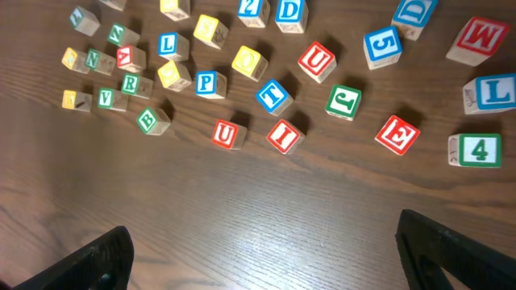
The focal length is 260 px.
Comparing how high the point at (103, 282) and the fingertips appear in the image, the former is lower.
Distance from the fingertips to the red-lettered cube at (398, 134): 219 mm.
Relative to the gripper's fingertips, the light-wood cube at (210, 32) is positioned 60 mm left, 62 mm up and 299 mm forward.
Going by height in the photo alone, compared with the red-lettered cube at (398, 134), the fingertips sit lower.
